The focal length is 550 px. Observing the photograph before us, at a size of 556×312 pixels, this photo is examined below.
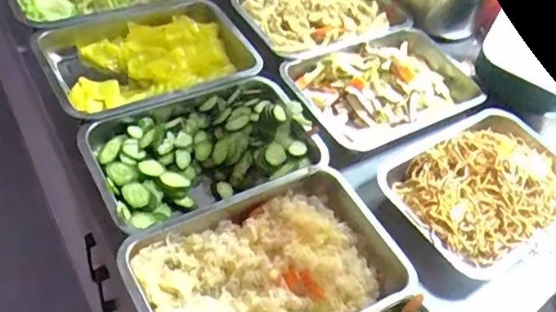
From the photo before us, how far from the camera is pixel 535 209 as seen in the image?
70.6 centimetres

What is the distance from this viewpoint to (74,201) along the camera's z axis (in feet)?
2.638

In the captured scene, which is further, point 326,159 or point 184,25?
point 184,25

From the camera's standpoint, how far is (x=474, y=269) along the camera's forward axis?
0.669 metres

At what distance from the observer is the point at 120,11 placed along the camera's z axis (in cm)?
89.9

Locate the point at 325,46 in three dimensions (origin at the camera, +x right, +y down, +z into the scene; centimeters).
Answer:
(7.6, -17.7, 88.0)

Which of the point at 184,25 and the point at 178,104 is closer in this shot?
the point at 178,104

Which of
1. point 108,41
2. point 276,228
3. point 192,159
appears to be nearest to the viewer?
point 276,228

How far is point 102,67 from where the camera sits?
0.848 m

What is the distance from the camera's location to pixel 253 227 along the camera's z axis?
65.6cm

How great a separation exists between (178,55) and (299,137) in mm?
226

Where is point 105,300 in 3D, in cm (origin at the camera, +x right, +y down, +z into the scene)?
(-26.5, 22.2, 84.2)

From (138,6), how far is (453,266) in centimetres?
62.7

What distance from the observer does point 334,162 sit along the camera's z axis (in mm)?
746

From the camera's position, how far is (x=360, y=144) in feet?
2.610

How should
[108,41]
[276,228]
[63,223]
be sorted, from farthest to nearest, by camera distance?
1. [108,41]
2. [63,223]
3. [276,228]

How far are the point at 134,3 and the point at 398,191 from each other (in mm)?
528

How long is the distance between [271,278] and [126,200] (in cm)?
19.8

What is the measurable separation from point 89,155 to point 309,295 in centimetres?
32.1

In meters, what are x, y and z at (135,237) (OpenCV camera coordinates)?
(-0.160, 0.091, 0.613)

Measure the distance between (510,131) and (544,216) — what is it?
155 millimetres

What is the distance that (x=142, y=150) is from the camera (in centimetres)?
70.5

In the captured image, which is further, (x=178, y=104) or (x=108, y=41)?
(x=108, y=41)
